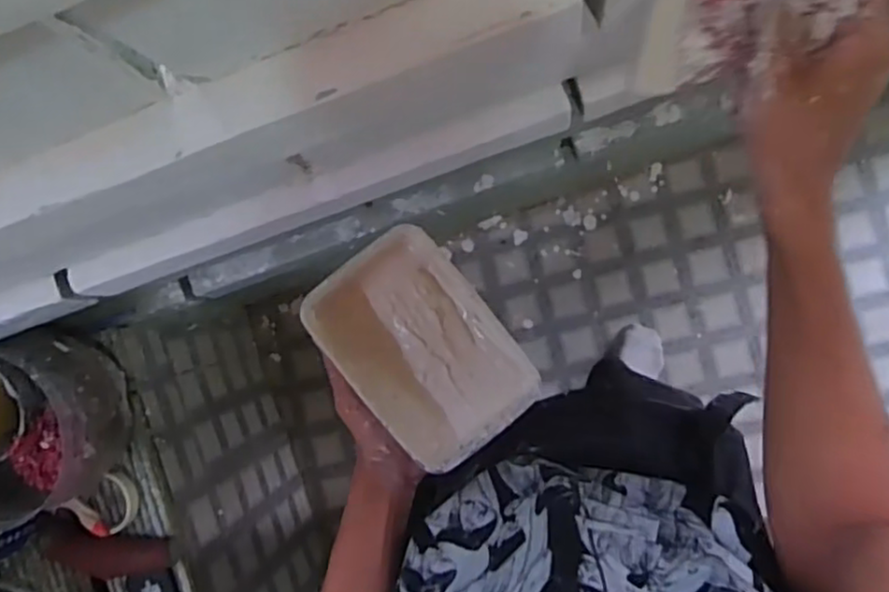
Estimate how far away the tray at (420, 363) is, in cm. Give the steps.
Edges: (349, 259), (494, 437)
Real size ≈ 17.5 cm
Size in pixels = √((494 - 349)² + (437 - 259)²) = 230 px
Focal length ≈ 710 px
Depth = focal length · real size / size in pixels = 710 · 17.5 / 230 = 54.0 cm
